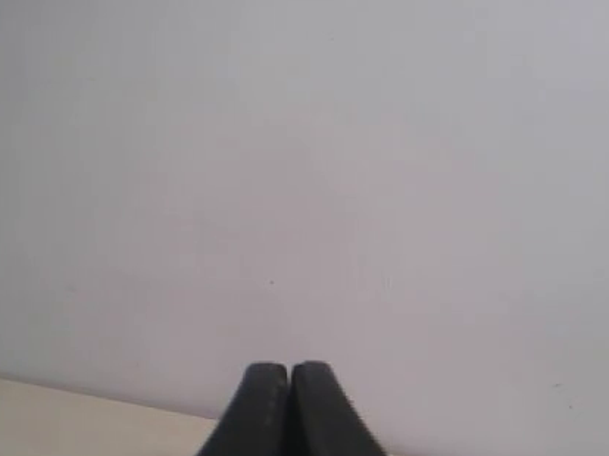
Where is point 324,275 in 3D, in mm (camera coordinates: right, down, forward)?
(20, 49, 747)

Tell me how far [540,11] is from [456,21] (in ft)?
0.229

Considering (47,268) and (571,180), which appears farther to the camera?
(47,268)

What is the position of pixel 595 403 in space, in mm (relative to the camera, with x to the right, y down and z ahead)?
(282, 170, 721)

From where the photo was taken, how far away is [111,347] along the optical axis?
83.4 centimetres

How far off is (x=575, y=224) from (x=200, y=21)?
0.401 m

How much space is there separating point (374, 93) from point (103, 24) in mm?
281

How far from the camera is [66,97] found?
75.5 cm

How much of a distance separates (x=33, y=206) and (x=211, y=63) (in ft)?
0.883

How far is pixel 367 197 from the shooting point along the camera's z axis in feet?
2.337

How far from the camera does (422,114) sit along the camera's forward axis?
0.676 meters

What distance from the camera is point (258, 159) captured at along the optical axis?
2.383 ft

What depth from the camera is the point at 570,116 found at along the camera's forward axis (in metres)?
0.648

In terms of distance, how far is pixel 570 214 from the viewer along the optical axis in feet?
2.208

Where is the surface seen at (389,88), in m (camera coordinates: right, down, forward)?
(0.079, -0.130, 0.676)

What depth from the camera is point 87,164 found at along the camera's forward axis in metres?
0.772

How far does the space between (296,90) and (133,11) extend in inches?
7.15

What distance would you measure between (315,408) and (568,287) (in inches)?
25.32

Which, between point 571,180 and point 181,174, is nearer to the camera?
point 571,180

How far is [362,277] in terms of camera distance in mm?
738
